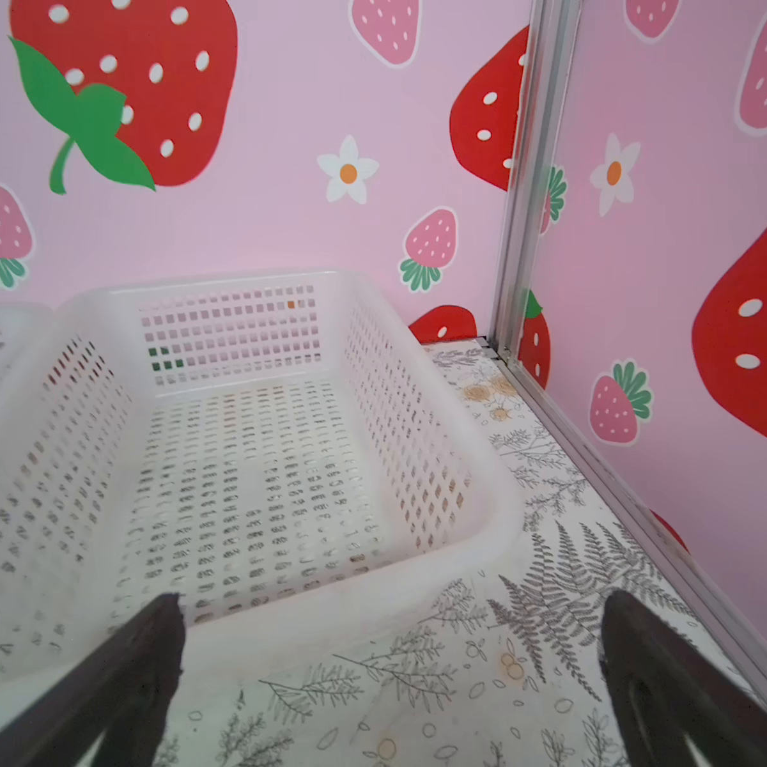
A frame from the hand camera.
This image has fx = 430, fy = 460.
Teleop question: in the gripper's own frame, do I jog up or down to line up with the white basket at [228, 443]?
Go down.
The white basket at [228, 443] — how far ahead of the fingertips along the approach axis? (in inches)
Looks like 9.8 inches.
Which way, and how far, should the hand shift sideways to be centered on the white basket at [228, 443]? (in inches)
From here, 5.6 inches to the left.
